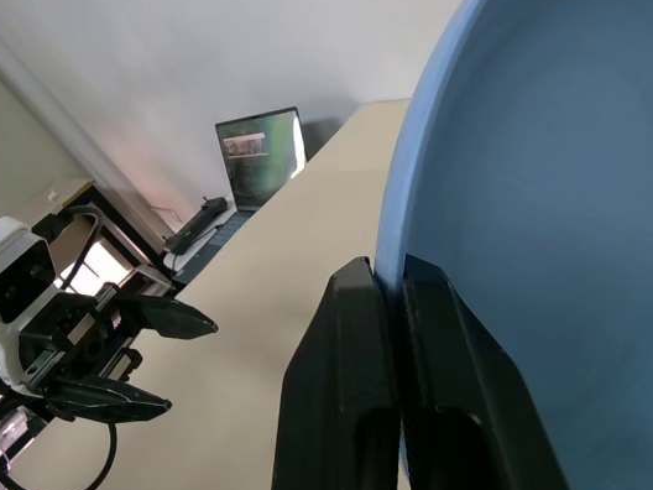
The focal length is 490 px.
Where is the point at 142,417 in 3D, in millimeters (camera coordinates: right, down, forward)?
(-110, 104, 297)

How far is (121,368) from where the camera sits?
1.092 feet

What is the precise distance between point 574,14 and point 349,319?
10.3cm

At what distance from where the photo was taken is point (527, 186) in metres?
0.13

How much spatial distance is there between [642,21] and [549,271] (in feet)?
0.25

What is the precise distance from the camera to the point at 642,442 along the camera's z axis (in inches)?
6.08

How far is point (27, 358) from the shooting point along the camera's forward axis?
0.29 metres

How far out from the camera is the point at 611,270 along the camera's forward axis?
0.16m

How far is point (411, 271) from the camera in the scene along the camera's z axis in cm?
8.0

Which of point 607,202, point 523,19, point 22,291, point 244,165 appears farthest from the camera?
point 244,165

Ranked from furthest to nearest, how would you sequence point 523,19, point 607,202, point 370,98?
point 370,98 > point 607,202 > point 523,19

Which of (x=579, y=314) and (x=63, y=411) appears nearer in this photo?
(x=579, y=314)

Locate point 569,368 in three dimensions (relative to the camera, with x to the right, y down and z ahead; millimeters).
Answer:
(76, 38, 151)

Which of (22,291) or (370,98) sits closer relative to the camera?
(22,291)

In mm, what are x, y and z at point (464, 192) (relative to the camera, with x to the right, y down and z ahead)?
(33, -13, 117)

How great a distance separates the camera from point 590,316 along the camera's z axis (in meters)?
0.15

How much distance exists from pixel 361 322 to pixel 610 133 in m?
0.11

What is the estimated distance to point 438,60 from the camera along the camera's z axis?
0.08 metres

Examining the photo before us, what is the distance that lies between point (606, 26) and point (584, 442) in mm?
122

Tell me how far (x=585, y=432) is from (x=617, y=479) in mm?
16

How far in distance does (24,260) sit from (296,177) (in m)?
0.54

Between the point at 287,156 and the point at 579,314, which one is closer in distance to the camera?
the point at 579,314

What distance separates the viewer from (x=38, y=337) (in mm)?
283
